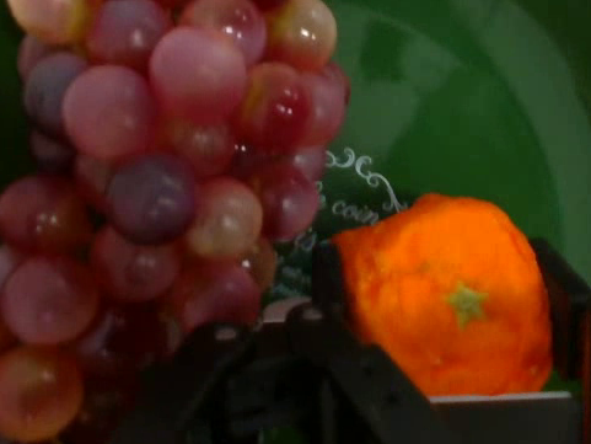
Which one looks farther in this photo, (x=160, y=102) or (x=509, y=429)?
(x=160, y=102)

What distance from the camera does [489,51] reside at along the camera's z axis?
203 mm

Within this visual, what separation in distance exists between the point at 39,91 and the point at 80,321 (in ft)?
0.156

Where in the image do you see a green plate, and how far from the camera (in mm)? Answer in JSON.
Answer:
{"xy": [510, 59], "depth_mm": 203}

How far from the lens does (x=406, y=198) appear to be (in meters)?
0.197

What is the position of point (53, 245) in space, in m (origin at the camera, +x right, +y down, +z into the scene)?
(-0.049, 0.005, 0.153)

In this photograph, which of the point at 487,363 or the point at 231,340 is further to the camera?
the point at 487,363

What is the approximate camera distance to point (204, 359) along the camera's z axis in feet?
0.429

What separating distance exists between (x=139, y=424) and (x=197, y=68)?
0.214 feet

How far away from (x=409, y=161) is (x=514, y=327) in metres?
0.057

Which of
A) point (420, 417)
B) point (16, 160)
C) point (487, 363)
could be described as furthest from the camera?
point (16, 160)

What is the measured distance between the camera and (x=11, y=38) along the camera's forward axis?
0.176 m

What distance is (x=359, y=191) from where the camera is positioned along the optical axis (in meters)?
0.197

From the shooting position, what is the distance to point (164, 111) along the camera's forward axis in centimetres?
14.5

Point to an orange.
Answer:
(446, 299)

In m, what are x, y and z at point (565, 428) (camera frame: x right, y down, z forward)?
(0.039, 0.030, 0.109)

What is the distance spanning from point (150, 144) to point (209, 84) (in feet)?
0.056

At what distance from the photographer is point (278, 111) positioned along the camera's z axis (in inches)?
5.97

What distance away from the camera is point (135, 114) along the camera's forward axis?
0.143 metres
